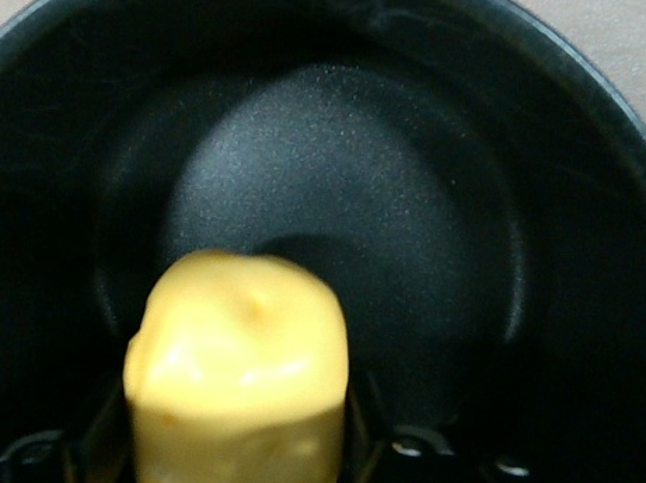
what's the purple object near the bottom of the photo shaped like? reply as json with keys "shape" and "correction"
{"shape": "rounded and lumpy", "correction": "the object near the bottom is yellow, not purple"}

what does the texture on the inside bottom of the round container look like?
finely speckled

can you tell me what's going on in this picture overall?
a shiny, rounded yellow object sits at the bottom edge of the view, apparently between the gripper's fingers. behind it is a dark, round container that looks like a pot or pan, with a bit of pale surface showing in the top corners.

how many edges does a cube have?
twelve

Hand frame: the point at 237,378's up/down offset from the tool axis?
Up 0.8 inches

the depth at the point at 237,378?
Roughly 5.0 inches

